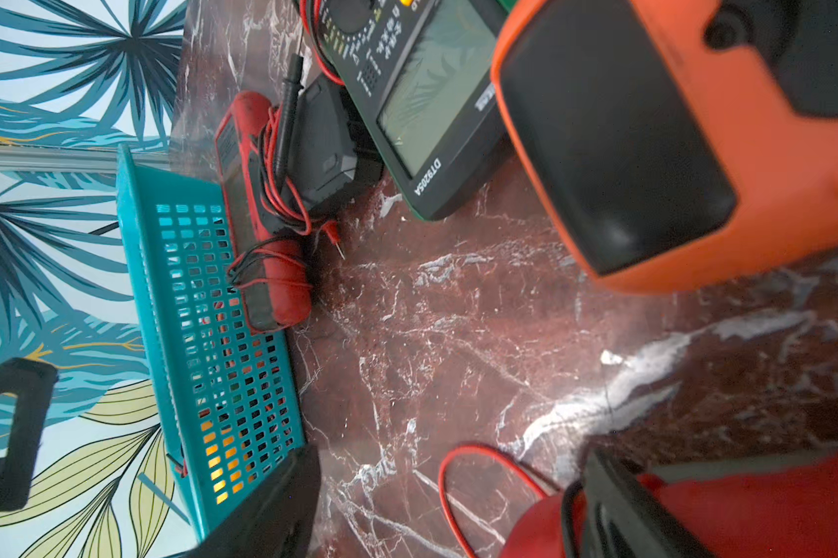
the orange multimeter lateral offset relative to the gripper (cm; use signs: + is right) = 5
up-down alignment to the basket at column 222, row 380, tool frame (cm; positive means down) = 13
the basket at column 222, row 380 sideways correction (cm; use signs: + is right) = -21
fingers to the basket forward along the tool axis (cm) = 17
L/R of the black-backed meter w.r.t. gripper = left
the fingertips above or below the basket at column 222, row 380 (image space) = below
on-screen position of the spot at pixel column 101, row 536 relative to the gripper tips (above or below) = below
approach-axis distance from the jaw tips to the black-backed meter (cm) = 10
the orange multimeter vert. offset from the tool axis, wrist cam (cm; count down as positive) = -8
